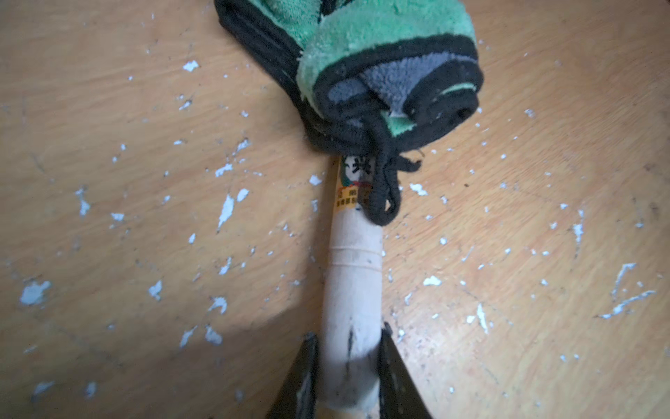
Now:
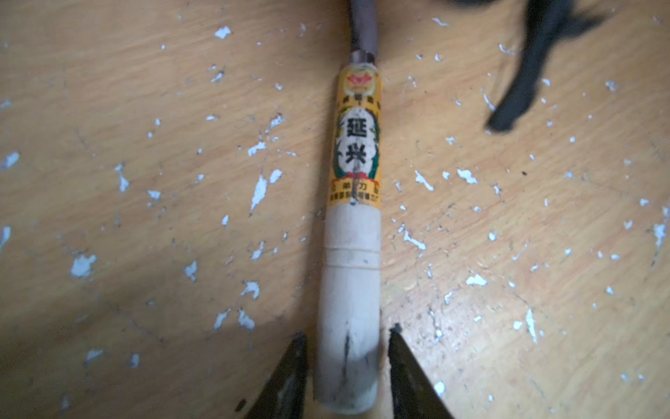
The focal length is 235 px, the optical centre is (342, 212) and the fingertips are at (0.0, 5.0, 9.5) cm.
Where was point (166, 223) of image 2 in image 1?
[130, 245]
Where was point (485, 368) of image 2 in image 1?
[445, 362]
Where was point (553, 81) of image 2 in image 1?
[484, 109]
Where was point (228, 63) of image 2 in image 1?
[195, 93]
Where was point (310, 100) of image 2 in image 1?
[275, 126]
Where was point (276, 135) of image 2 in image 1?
[242, 157]
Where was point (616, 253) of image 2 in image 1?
[546, 250]
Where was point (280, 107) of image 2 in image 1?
[246, 132]
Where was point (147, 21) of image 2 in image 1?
[114, 54]
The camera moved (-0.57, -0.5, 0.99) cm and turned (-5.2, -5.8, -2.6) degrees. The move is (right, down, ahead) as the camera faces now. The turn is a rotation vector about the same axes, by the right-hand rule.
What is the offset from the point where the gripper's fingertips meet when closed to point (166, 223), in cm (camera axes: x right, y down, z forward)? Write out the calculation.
Match in image 1: (130, 245)
Lens distortion: small, but non-square pixels can throw off triangulation
Estimated depth ≈ 10.0 cm
Right of the camera = (x − centre x) × depth / focal length = (166 − 342) × 10.0 / 235 = -7.5 cm
Down from the camera = (y − centre y) × depth / focal length = (223 − 212) × 10.0 / 235 = 0.5 cm
From the fingertips = (right, down, depth) − fingertips = (-7.5, 0.5, 10.0) − (0.0, 5.0, 9.5) = (-7.5, -4.5, 0.5) cm
If I closed now, would that point be between the fingertips? no
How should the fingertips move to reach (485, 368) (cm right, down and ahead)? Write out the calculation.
Match in image 1: (445, 362)
Lens distortion: small
Corrected for the turn = (445, 362) rotated by (5.2, 5.8, 2.6) degrees = (462, 345)
Disparity in x = 462 − 485 = -23 px
Pixels from centre = 462 − 342 = 120 px
Depth = (focal length × move right − pixels from centre × move ahead) / disparity = (235 × (-0.57) − 120 × 0.99) / (-23) = (-133.95 − 118.8) / (-23) = -252.75 / (-23) = 11.0 cm
Right of the camera ≈ 6.7 cm
Down from the camera ≈ 6.9 cm
From the fingertips = (right, down, depth) − fingertips = (6.7, 6.9, 11.0) − (0.0, 5.0, 9.5) = (6.7, 1.9, 1.5) cm
If I closed now, would that point be between the fingertips? no
